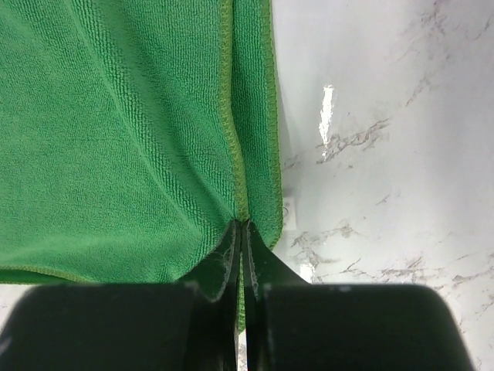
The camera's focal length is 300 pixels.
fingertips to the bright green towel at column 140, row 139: 6 centimeters
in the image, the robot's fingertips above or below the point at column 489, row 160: below
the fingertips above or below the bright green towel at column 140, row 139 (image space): below
